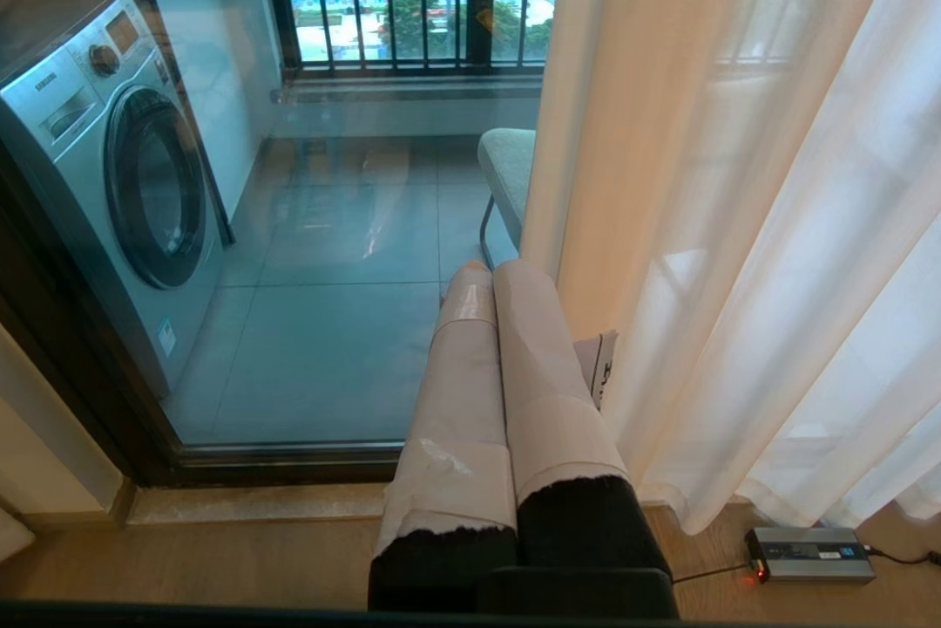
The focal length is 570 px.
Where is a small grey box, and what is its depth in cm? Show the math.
Location: (812, 553)
Opposite edges: (809, 529), (809, 580)
Apparent size = 580 - 529 = 51 px
True size ≈ 10.5 cm
Depth = focal length * true size / apparent size = 570 * 10.5 / 51 = 117.4 cm
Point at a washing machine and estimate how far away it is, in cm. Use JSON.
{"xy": [107, 184], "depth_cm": 79.1}
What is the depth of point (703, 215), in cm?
63.8
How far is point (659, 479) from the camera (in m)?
1.210
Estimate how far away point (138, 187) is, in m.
0.799
